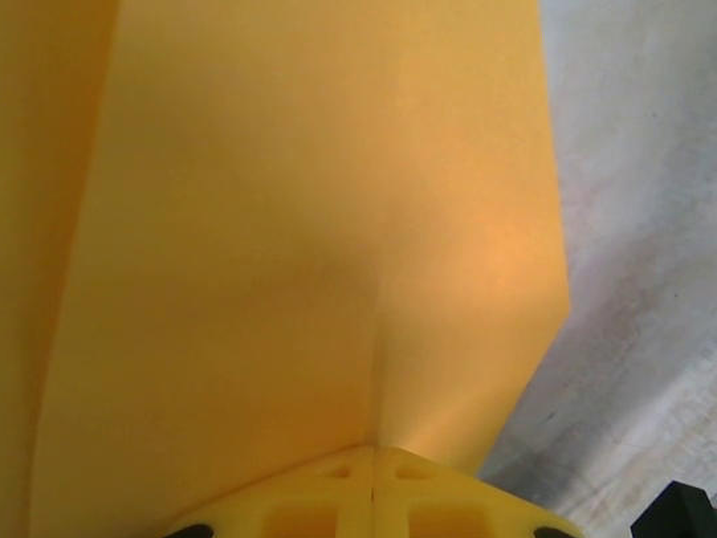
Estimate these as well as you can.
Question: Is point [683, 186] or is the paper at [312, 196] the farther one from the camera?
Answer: Point [683, 186].

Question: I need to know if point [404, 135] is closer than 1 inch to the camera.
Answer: No.

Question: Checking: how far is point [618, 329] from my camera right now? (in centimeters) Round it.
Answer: 14 centimeters.

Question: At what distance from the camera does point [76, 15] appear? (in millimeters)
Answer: 47 millimeters.

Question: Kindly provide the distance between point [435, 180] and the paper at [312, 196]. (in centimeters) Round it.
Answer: 2 centimeters.

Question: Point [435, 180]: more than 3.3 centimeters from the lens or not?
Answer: Yes.

